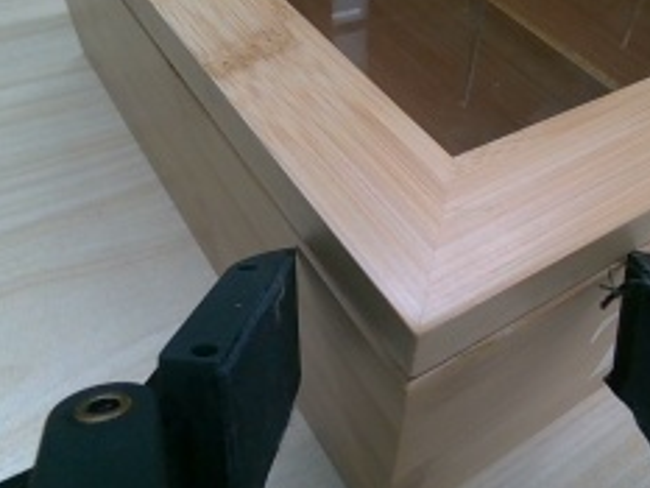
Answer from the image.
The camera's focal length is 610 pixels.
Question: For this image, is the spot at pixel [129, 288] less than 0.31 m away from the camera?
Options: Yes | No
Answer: Yes

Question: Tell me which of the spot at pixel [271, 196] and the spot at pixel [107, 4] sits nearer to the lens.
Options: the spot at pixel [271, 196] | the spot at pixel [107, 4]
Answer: the spot at pixel [271, 196]

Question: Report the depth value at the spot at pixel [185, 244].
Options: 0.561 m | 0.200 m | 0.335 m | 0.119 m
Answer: 0.200 m

